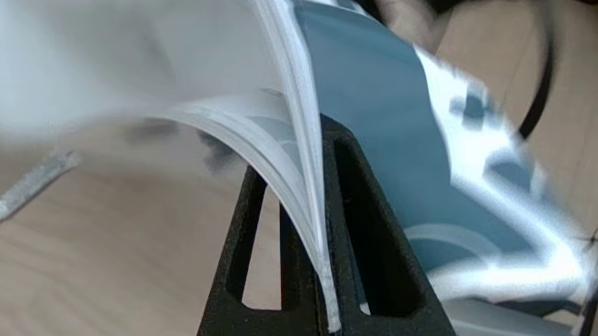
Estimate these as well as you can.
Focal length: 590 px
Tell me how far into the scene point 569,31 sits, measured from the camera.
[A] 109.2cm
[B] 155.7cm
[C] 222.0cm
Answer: B
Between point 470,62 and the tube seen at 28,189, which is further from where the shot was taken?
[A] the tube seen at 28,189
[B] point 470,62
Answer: B
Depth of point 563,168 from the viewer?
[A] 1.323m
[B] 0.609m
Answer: A
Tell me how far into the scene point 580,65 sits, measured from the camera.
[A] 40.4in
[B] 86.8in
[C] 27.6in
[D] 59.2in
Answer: D
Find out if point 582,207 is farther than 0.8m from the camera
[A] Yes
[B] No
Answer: A
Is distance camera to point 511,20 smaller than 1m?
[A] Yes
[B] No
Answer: B
